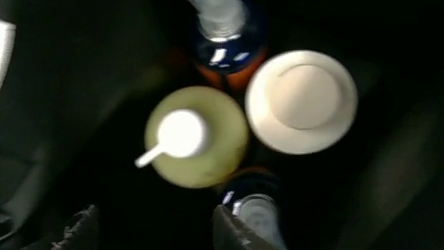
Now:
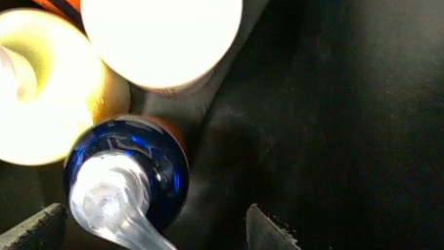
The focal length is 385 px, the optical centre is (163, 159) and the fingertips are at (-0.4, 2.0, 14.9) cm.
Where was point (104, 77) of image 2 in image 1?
[247, 138]
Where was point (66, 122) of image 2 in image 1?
[220, 164]
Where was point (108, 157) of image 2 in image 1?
[259, 196]
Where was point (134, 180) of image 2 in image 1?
[275, 211]
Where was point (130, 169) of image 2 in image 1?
[272, 207]
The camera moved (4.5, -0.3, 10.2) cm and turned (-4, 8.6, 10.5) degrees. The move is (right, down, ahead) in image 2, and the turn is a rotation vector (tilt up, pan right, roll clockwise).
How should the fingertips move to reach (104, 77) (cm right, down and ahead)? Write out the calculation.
Match in image 1: (247, 138)
Lens distortion: small
Without the rotation = (247, 138) rotated by (4, -8.6, -10.5) degrees = (181, 102)
Disparity in x = 181 - 104 = 77 px
Pixels from centre = 181 - 163 = 18 px
Depth = (focal length · move right - pixels from centre · move ahead) / disparity = (385 · 4.5 - 18 · 10.2) / 77 = (1732.5 - 183.6) / 77 = 1548.9 / 77 = 20.1 cm
Right of the camera = (x - centre x) · depth / focal length = (104 - 163) · 20.1 / 385 = -3.1 cm
Down from the camera = (y - centre y) · depth / focal length = (77 - 159) · 20.1 / 385 = -4.3 cm
From the fingertips = (right, down, depth) - fingertips = (-3.1, -4.3, 20.1) - (-0.4, 2.0, 14.9) = (-2.7, -6.3, 5.2) cm
If I closed now, would that point be between the fingertips? no
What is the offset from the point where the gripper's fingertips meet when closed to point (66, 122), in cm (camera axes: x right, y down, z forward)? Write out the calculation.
Match in image 1: (220, 164)
Lens distortion: small
Without the rotation = (220, 164) rotated by (4, -8.6, -10.5) degrees = (160, 132)
Disparity in x = 160 - 66 = 94 px
Pixels from centre = 160 - 163 = -3 px
Depth = (focal length · move right - pixels from centre · move ahead) / disparity = (385 · 4.5 - (-3) · 10.2) / 94 = (1732.5 - (-30.6)) / 94 = 1763.1 / 94 = 18.8 cm
Right of the camera = (x - centre x) · depth / focal length = (66 - 163) · 18.8 / 385 = -4.7 cm
Down from the camera = (y - centre y) · depth / focal length = (122 - 159) · 18.8 / 385 = -1.8 cm
From the fingertips = (right, down, depth) - fingertips = (-4.7, -1.8, 18.8) - (-0.4, 2.0, 14.9) = (-4.3, -3.8, 3.9) cm
If I closed now, would that point be between the fingertips? no
